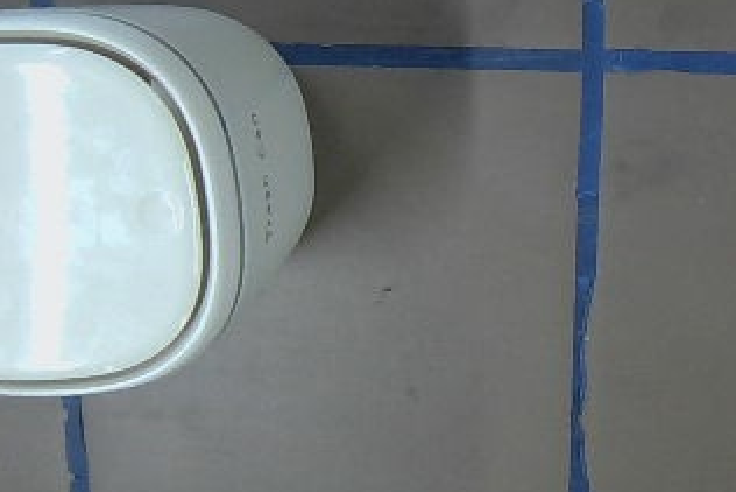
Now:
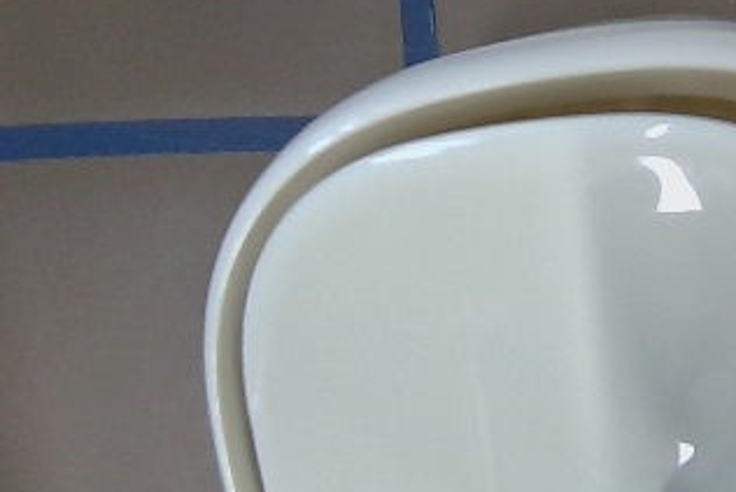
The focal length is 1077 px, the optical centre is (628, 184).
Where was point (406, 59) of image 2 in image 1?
[32, 4]
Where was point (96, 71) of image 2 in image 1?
out of view
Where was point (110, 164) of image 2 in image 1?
out of view
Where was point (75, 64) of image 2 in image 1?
out of view
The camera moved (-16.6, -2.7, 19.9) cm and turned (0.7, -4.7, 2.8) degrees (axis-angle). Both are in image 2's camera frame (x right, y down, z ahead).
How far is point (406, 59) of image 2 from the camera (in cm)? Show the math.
Match in image 1: (32, 4)
Lens distortion: small
Corrected for the turn = (32, 4) rotated by (-0.7, 4.7, -2.8) degrees = (136, 50)
Parallax in x = 136 - 406 = -270 px
Pixels from centre = 136 - 628 = -492 px
Depth = (focal length × move right - pixels from centre × move ahead) / parallax = (1077 × (-16.6) - (-492) × 19.9) / (-270) = (-17878.2 - (-9790.8)) / (-270) = -8087.4 / (-270) = 30.0 cm
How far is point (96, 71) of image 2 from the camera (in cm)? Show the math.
Match in image 1: out of view, so can't triangulate
Depth by eye ≈ 30.1 cm
